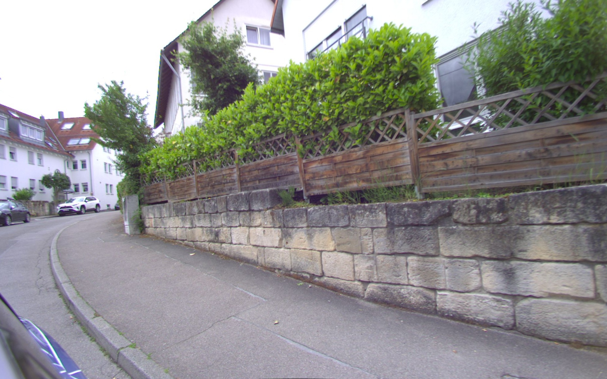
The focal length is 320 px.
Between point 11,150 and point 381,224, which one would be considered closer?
point 381,224

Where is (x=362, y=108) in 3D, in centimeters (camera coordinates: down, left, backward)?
(-99, -81, -404)

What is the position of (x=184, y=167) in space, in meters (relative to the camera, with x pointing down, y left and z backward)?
(-0.50, 2.84, -7.82)

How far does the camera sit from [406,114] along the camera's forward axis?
370cm

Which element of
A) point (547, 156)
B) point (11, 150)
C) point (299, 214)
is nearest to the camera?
point (547, 156)

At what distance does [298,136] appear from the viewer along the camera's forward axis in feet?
15.8

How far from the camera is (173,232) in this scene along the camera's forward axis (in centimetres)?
746

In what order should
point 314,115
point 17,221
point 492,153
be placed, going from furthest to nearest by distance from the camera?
point 17,221 → point 314,115 → point 492,153

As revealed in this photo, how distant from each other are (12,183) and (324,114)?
36.5 metres

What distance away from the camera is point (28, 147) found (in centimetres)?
3077

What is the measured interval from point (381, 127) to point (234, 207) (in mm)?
2801

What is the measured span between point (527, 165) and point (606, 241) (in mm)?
912

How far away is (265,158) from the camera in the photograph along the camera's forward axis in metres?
5.44

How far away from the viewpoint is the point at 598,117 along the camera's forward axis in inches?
104

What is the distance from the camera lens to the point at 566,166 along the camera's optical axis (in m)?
2.80

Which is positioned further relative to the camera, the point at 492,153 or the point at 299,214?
the point at 299,214

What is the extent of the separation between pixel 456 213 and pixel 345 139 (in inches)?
73.1

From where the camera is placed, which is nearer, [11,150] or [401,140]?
[401,140]

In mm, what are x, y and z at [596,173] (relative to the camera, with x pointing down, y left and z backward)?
(-126, -2511, -2664)

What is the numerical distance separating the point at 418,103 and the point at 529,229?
177cm

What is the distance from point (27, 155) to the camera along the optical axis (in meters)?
31.4

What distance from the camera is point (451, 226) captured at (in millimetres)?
2912

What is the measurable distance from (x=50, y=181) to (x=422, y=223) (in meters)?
38.9
